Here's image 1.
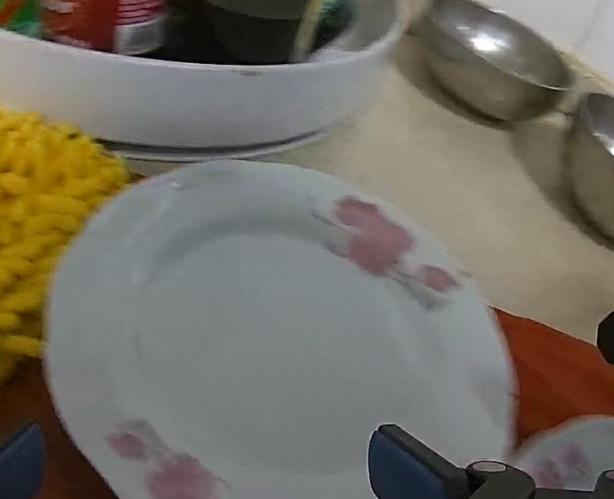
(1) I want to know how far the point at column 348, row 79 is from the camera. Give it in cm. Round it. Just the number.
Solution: 30
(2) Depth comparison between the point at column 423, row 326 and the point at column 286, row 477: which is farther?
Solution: point at column 423, row 326
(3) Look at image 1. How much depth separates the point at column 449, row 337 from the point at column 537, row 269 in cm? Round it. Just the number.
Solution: 7
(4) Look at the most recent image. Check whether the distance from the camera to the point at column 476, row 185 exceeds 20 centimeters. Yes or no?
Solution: Yes.
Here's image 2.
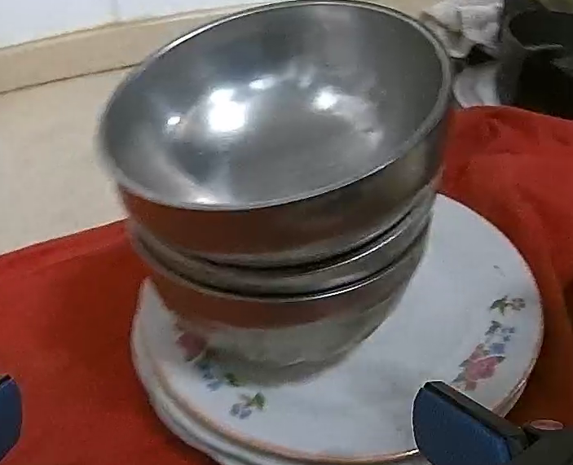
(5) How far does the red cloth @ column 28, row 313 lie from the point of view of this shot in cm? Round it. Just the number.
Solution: 27
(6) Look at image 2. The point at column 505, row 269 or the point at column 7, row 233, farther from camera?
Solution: point at column 7, row 233
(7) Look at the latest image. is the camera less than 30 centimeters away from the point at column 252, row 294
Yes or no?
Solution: Yes.
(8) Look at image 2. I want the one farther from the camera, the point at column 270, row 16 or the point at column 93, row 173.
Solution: point at column 93, row 173
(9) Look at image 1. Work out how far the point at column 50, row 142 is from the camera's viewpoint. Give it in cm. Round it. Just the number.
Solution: 24
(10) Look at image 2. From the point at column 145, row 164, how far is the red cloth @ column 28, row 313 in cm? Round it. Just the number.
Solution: 13
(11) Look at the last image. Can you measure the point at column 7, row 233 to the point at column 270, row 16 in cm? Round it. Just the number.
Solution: 22
